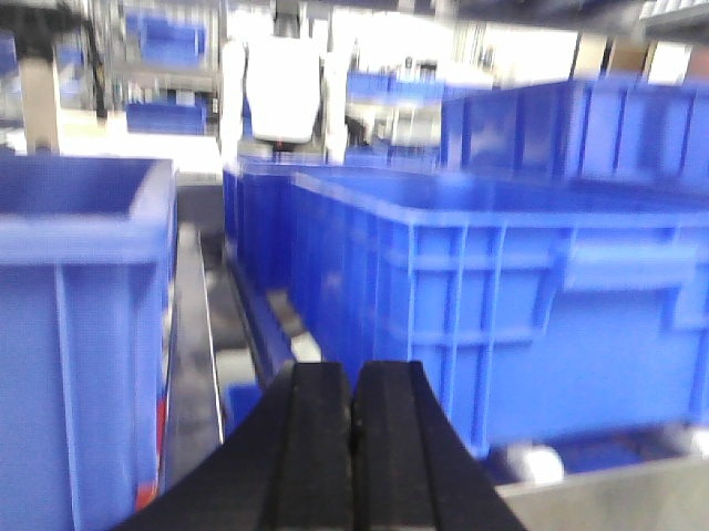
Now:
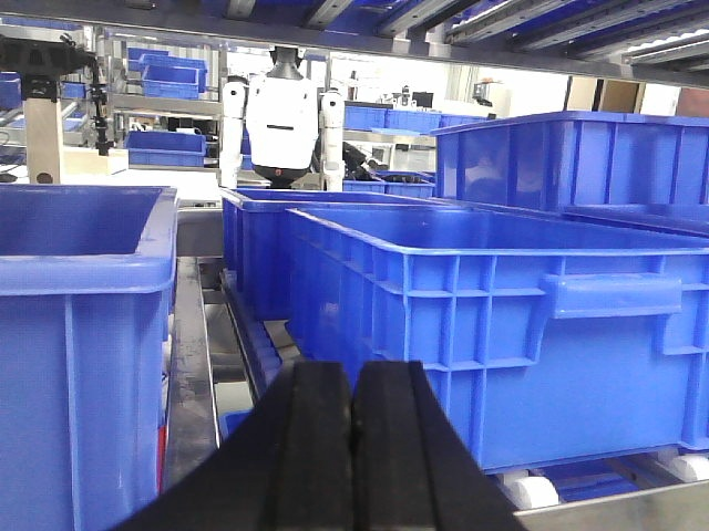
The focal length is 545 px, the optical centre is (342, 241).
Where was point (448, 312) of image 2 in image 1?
[454, 285]
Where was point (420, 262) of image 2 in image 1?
[426, 234]
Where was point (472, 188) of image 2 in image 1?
[477, 159]
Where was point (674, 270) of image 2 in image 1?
[687, 243]
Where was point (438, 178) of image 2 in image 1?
[442, 149]
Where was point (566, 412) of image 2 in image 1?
[572, 386]
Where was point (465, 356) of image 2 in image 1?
[472, 327]
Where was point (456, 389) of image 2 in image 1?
[462, 363]
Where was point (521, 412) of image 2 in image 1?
[526, 386]
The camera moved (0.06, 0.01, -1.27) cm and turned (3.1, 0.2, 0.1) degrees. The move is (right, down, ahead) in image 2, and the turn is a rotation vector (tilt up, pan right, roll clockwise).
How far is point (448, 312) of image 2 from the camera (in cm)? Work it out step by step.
In image 1: (454, 285)
Lens distortion: small
With the camera's turn undone = (454, 285) rotated by (-3.1, -0.2, -0.1) degrees = (453, 315)
Parallax in x = 453 − 448 = 5 px, too small to triangulate
Depth ≈ 35.1 cm
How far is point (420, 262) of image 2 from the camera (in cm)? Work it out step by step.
In image 1: (426, 234)
Lens distortion: small
With the camera's turn undone = (426, 234) rotated by (-3.1, -0.2, -0.1) degrees = (424, 263)
Parallax in x = 424 − 420 = 4 px, too small to triangulate
Depth ≈ 34.2 cm
